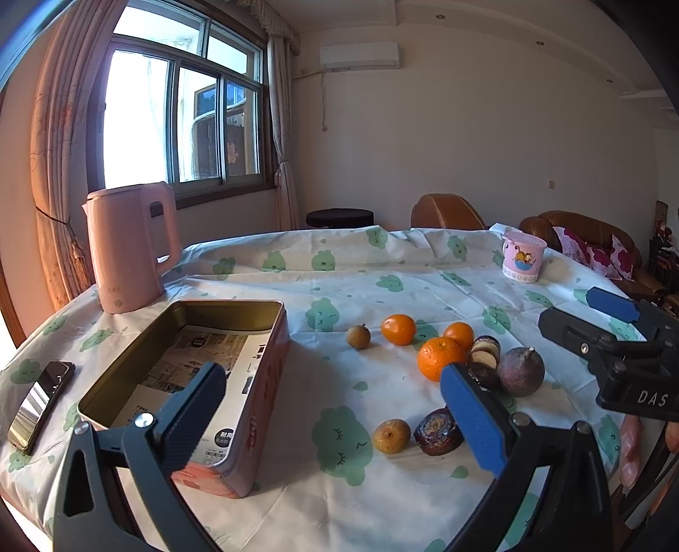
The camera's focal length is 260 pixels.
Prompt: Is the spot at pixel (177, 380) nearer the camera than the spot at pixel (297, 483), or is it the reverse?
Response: spot at pixel (297, 483)

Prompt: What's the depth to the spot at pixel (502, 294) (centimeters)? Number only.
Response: 37.2

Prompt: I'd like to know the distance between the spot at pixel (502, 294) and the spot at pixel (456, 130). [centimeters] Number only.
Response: 243.0

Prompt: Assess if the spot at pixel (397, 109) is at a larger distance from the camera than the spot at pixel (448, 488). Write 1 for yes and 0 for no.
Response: 1

